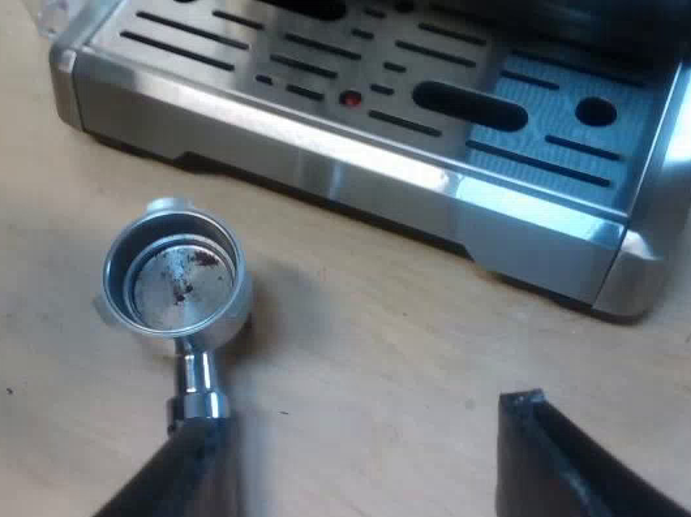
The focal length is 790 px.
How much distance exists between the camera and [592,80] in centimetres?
38.6

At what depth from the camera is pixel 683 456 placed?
0.34 meters

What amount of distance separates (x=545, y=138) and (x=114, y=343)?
22.6cm

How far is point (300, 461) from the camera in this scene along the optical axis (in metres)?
0.35

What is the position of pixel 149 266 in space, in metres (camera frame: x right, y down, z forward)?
(-0.087, 0.004, 0.353)

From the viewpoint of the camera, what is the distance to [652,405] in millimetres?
357

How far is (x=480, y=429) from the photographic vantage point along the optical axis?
1.165ft

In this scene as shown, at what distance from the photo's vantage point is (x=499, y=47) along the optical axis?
1.317 feet

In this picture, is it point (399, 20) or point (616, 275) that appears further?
point (399, 20)

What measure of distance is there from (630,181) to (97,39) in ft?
0.89

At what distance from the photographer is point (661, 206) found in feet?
1.15

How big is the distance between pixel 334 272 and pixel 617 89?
16.2cm

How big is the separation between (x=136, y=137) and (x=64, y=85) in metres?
0.04

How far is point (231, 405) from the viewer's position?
1.203 feet

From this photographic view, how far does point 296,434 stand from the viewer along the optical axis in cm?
35.8

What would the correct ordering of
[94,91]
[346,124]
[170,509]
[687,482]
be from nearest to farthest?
1. [170,509]
2. [687,482]
3. [346,124]
4. [94,91]

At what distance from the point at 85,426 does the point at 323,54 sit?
0.21m

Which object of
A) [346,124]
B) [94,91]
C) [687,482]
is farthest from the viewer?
[94,91]

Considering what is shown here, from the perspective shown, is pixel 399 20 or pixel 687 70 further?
pixel 399 20

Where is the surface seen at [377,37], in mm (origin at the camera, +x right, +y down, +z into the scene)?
(16, -112, 410)

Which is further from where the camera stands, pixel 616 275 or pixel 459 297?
pixel 459 297

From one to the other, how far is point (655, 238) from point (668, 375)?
0.07 metres

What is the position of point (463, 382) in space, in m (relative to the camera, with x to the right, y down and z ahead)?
(0.055, 0.058, 0.368)
